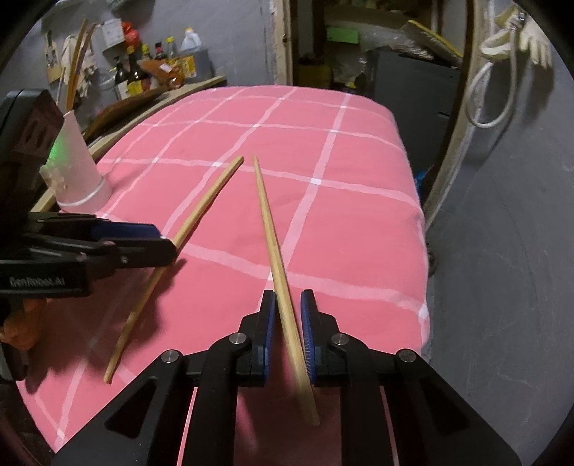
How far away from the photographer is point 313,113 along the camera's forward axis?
0.953ft

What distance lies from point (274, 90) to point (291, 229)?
0.36 metres

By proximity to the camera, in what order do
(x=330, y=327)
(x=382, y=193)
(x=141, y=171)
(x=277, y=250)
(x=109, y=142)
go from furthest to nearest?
(x=109, y=142) → (x=141, y=171) → (x=382, y=193) → (x=277, y=250) → (x=330, y=327)

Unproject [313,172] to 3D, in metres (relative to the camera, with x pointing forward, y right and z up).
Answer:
(0.205, 0.028, 0.065)

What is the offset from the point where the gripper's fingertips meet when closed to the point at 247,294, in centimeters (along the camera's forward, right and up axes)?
(0.1, -2.4, 0.3)

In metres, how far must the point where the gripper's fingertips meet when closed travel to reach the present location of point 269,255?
0.03

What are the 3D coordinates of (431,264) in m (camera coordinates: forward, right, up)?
(0.884, 0.702, -0.119)

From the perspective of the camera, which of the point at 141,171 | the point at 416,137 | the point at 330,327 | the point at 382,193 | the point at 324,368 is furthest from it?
the point at 416,137

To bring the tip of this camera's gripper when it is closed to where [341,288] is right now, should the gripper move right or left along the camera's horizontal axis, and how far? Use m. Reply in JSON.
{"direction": "right", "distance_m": 0.033}

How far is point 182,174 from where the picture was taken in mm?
219

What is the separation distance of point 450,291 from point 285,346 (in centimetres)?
91.0

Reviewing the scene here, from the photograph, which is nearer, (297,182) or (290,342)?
(290,342)

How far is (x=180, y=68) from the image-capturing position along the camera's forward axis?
0.61 m

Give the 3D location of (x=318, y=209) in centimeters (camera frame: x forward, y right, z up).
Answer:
(17.4, 2.7, 2.4)

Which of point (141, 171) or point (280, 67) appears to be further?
point (280, 67)

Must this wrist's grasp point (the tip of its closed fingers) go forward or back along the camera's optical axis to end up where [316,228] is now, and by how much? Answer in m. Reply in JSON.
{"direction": "forward", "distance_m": 0.033}

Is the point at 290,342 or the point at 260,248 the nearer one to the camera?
the point at 290,342

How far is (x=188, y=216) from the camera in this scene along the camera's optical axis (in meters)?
0.18

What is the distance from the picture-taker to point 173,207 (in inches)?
7.35

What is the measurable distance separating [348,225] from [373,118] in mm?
239

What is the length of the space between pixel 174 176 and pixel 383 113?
35.1cm

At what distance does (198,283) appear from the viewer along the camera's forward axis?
0.443ft

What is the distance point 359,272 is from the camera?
0.14 m

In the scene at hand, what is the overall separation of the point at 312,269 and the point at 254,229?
0.177ft

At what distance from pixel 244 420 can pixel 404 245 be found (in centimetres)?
15.4

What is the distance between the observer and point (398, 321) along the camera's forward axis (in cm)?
11.1

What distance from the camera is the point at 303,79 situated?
4.477 feet
